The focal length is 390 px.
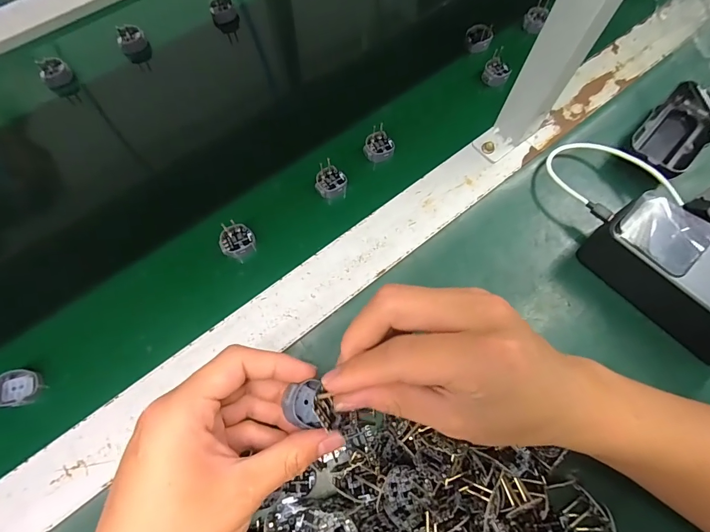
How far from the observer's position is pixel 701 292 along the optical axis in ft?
0.87

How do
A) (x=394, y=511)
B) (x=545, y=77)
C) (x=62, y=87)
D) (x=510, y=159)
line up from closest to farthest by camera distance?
(x=394, y=511) → (x=545, y=77) → (x=510, y=159) → (x=62, y=87)

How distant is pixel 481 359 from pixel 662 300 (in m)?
0.23

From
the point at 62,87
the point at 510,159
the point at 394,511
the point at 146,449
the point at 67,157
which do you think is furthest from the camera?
the point at 67,157

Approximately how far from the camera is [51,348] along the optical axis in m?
0.31

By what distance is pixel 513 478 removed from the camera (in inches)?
9.61

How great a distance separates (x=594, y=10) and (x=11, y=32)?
22.22 inches

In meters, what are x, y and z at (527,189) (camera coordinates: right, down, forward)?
(0.156, -0.069, 0.350)

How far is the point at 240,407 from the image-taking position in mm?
226

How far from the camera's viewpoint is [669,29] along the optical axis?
0.39 metres

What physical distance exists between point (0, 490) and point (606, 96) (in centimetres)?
60.1

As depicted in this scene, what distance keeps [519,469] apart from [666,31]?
0.45 meters

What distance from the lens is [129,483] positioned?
0.17m

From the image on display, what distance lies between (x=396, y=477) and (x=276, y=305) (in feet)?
0.50

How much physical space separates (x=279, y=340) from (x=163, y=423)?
13.4 cm

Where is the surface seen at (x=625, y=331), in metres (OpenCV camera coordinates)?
(0.216, 0.052, 0.308)

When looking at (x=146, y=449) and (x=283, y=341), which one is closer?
(x=146, y=449)

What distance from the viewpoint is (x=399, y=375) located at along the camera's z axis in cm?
16.8

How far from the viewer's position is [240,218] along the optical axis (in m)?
0.35

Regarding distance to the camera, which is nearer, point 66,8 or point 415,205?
point 415,205

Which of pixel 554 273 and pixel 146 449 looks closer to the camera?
pixel 146 449

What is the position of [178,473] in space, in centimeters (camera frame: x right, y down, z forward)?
(-7.6, 8.9, 16.6)

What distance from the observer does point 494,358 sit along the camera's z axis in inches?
6.20
